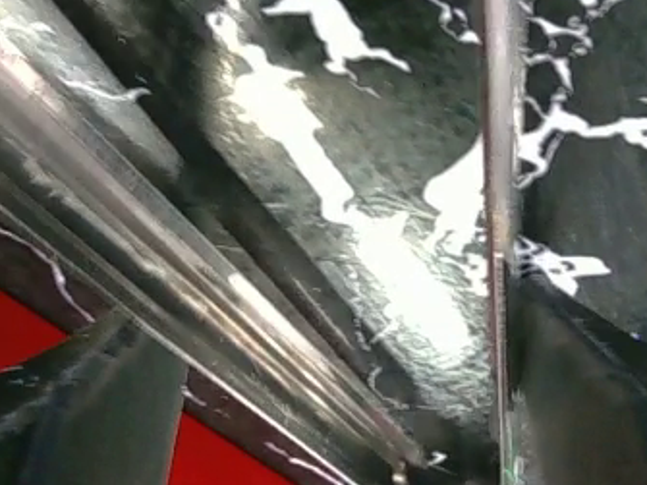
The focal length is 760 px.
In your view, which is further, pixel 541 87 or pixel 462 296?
pixel 462 296

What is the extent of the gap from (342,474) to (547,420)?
0.09 metres

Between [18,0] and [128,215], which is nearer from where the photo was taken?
[18,0]

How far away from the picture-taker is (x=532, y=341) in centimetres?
13.1

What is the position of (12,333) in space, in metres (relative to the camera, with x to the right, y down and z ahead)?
(-0.060, 0.017, 0.151)

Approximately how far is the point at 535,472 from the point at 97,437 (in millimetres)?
143

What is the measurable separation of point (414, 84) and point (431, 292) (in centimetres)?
5.1

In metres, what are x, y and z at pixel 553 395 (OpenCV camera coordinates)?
(0.035, 0.023, 0.116)

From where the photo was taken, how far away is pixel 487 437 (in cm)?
19.1

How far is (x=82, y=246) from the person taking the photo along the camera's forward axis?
142 mm

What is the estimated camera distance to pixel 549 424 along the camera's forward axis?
0.392ft

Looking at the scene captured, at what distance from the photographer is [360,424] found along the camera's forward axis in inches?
7.37

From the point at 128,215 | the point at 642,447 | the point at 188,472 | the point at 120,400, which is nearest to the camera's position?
the point at 642,447

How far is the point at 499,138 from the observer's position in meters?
0.12

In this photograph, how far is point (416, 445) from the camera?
19.5cm

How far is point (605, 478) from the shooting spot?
9.3 cm

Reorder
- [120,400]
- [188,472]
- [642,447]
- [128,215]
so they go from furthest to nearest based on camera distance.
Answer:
[188,472], [128,215], [120,400], [642,447]

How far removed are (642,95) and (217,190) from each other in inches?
2.84

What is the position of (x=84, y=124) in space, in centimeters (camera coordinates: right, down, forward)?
(-3.9, -1.9, 12.3)

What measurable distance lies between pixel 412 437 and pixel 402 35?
0.12m

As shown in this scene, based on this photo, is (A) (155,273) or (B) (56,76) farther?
(A) (155,273)

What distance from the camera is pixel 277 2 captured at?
0.347 ft

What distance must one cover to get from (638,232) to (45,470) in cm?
10.6
